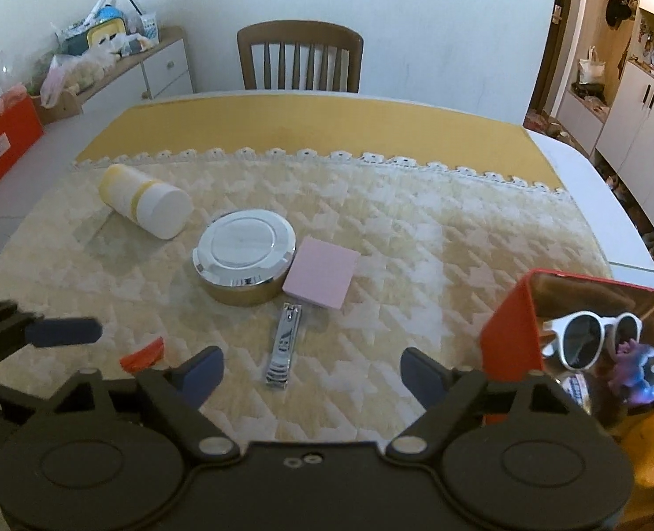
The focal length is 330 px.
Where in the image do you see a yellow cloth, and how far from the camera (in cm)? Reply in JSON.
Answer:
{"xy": [321, 123], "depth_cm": 38.1}

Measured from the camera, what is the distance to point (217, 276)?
0.207 metres

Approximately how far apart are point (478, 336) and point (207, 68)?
1218 mm

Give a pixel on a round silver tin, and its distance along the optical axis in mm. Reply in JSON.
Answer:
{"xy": [245, 256], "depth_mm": 218}

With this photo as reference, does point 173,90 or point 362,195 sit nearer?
point 362,195

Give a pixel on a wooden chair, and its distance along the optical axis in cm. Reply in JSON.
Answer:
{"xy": [300, 31], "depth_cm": 82.3}

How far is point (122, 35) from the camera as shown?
2.209 feet

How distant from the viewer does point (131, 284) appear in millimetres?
229

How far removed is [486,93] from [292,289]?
1178mm

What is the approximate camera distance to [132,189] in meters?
0.239

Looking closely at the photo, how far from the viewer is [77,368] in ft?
0.588

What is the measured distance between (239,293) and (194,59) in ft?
3.759

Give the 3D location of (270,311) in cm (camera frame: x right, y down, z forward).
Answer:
(-3.8, 3.1, 21.8)

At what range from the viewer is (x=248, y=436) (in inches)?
6.49

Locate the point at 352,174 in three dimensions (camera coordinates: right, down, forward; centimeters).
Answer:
(2.5, -9.0, 31.6)

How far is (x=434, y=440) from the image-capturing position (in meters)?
0.057

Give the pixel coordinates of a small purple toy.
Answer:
(643, 369)

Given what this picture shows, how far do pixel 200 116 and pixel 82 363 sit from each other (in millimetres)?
364

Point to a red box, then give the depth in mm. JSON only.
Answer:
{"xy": [507, 331], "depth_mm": 170}

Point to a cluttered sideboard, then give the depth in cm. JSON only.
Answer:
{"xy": [144, 68], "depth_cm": 70.0}

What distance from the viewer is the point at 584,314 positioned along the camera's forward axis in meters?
0.176

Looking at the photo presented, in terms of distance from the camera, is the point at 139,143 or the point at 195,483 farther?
the point at 139,143

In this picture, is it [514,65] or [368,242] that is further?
[514,65]
